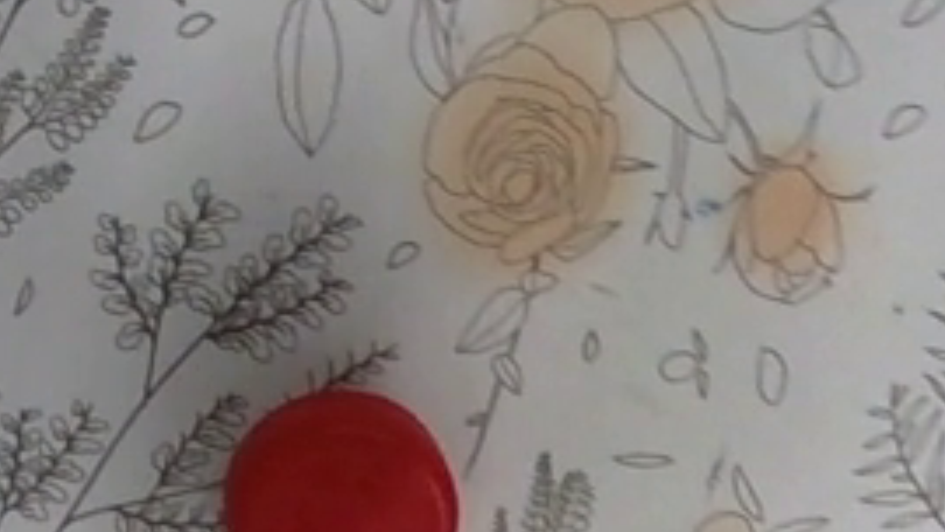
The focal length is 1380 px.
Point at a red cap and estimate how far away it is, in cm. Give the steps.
Location: (337, 484)
Edges: (225, 507), (456, 507)
Apparent span = 456 - 225 = 231 px
Physical span ≈ 3.1 cm
Distance = focal length × physical span / apparent span = 1380 × 3.1 / 231 = 18.5 cm
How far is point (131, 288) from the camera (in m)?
0.18
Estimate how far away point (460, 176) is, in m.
0.18
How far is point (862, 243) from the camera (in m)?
0.19
